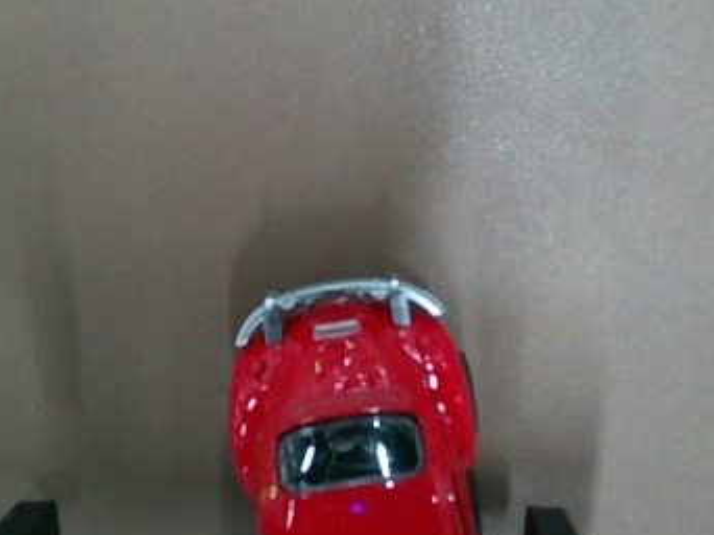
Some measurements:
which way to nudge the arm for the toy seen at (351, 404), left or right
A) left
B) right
B) right
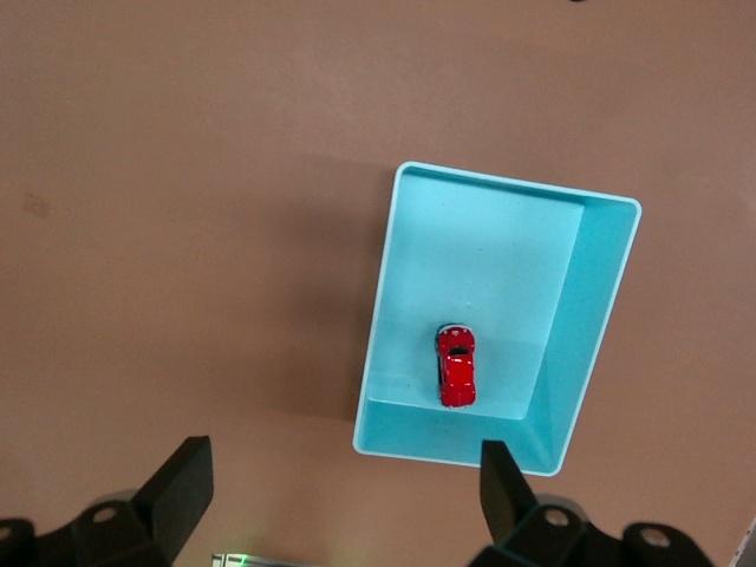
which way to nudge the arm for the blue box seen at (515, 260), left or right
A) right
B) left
A) right
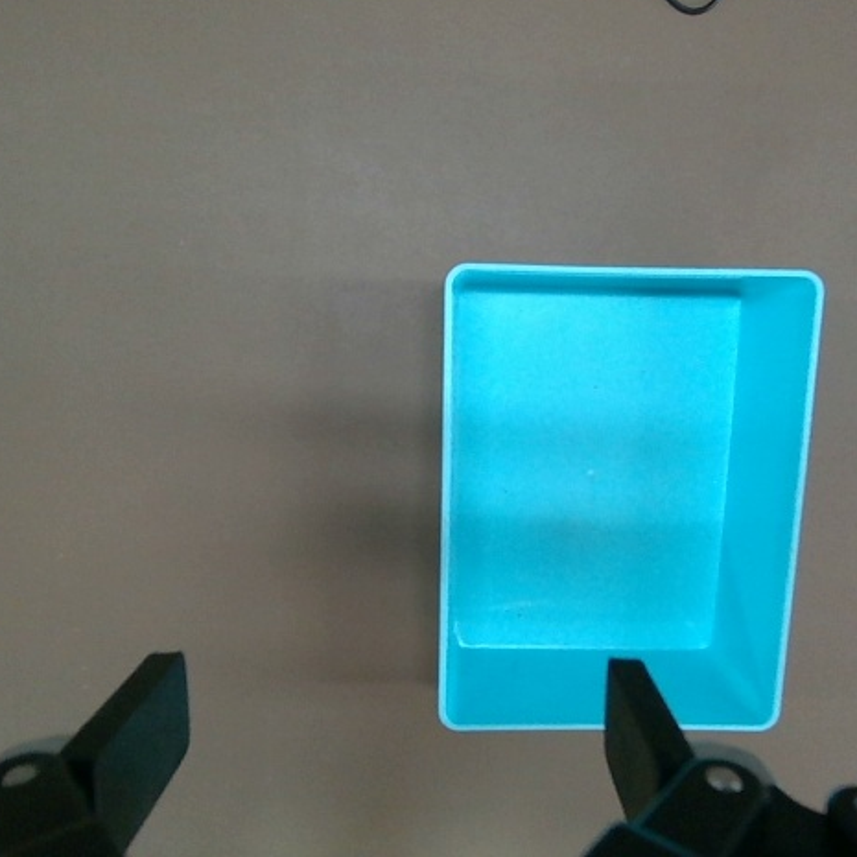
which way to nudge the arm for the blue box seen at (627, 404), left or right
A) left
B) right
B) right
